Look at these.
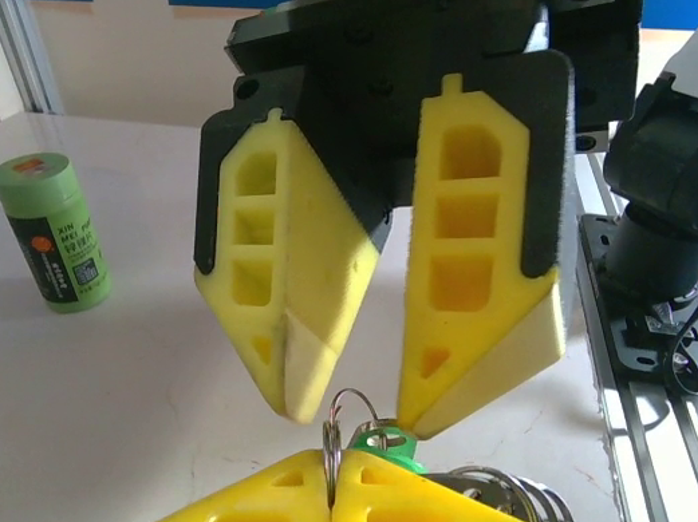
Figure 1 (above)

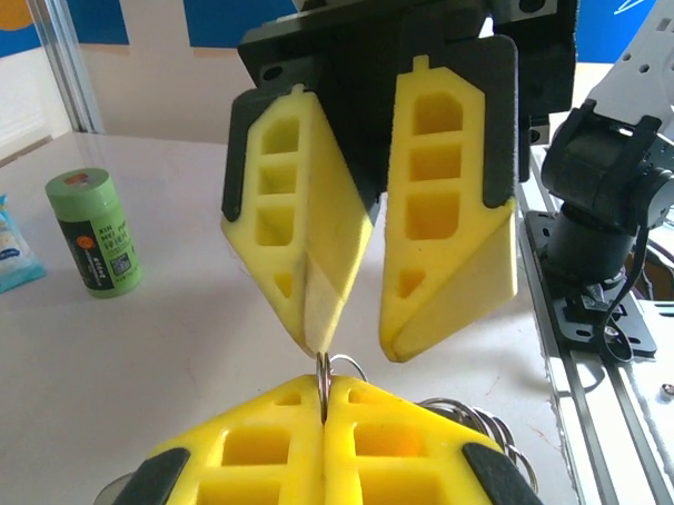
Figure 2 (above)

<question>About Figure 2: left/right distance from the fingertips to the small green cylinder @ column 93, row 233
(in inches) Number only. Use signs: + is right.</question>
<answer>-7.4</answer>
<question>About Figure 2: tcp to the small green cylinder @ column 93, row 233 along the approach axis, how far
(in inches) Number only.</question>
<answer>9.9</answer>
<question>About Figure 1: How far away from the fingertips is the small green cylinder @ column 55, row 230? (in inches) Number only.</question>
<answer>12.6</answer>
